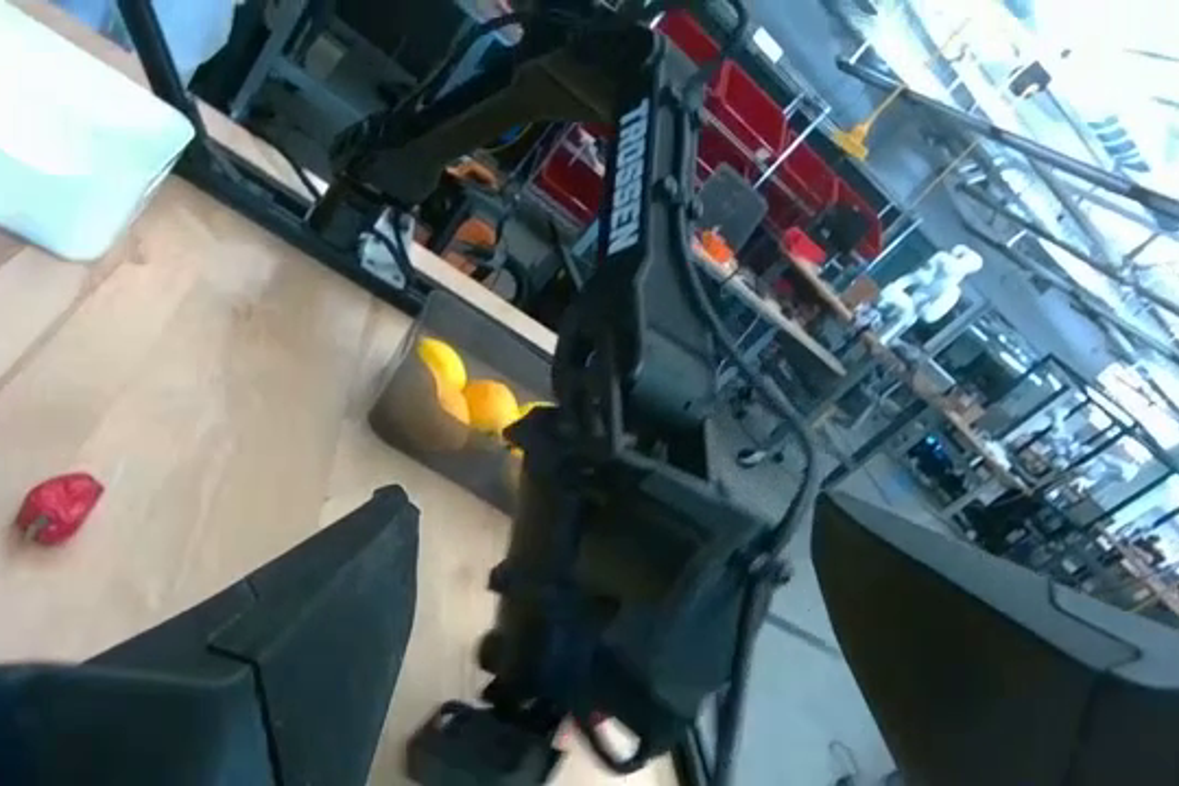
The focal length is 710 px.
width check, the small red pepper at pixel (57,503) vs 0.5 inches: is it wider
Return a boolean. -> True
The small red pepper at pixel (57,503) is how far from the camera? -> Roughly 12.9 inches.
